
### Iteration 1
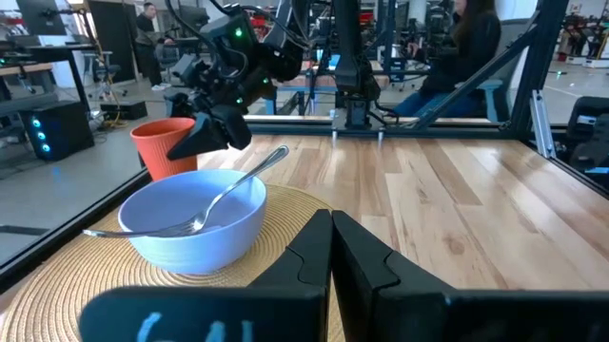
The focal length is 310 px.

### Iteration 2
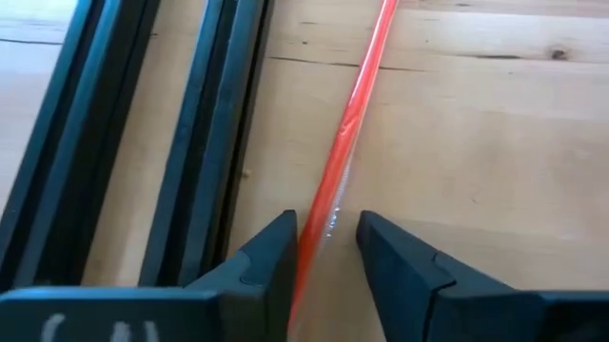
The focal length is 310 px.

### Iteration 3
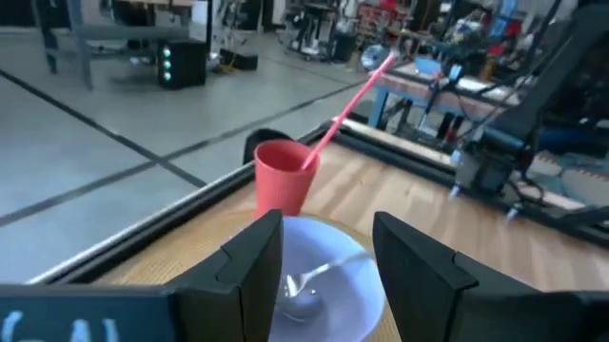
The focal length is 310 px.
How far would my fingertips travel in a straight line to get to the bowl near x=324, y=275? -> 25.6 cm
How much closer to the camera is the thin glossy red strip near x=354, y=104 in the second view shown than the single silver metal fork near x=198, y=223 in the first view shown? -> 26.1 cm
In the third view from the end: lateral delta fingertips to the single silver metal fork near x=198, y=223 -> 14.5 cm left
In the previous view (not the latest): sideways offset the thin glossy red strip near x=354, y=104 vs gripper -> 0.8 cm right
